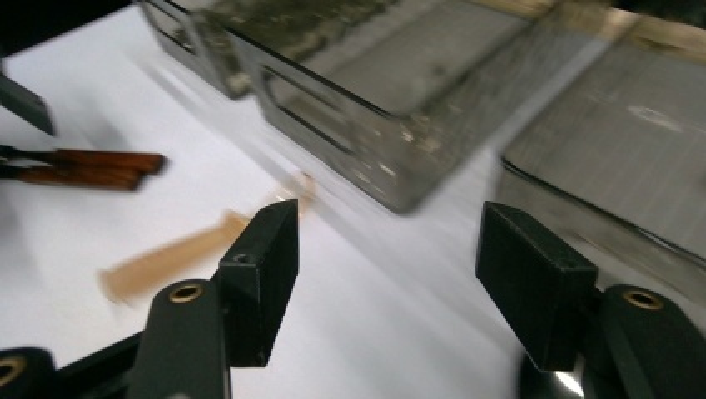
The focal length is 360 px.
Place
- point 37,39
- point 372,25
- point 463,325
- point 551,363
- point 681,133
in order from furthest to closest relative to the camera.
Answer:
point 37,39 > point 372,25 > point 681,133 > point 463,325 > point 551,363

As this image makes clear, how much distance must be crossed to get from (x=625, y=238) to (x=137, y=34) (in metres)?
0.49

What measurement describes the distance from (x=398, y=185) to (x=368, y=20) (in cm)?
19.3

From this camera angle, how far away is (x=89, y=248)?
9.09 inches

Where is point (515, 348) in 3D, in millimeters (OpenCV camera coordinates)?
(74, 68, 164)

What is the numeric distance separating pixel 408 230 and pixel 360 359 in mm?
75

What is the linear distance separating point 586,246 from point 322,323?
122mm

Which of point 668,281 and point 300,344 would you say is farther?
point 300,344

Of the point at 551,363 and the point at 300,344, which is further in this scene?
the point at 300,344

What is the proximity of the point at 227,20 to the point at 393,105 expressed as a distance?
0.447 feet

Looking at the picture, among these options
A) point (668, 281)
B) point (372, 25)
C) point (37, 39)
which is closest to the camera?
point (668, 281)

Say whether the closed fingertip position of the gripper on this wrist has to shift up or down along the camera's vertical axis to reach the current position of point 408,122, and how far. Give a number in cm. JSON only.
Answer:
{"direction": "up", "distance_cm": 4.0}

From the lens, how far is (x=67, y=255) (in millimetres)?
230

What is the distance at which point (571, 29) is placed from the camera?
0.24 metres

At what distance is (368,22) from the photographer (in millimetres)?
316

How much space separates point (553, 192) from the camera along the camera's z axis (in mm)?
125

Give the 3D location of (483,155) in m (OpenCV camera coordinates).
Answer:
(0.085, -0.028, 0.234)

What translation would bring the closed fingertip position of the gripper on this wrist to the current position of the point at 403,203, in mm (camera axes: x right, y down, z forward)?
(20, -4, 94)

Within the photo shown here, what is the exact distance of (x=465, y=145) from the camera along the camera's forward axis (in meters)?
0.21

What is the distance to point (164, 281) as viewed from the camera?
206mm

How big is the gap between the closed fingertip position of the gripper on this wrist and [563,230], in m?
0.07

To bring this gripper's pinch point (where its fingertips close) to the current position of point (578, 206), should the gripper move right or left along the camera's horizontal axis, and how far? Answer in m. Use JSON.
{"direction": "right", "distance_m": 0.067}

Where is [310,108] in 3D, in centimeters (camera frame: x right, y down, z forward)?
(-2.4, -5.2, 21.0)

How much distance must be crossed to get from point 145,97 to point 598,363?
1.228ft

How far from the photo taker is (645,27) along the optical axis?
282 millimetres

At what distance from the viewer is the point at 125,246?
228 millimetres
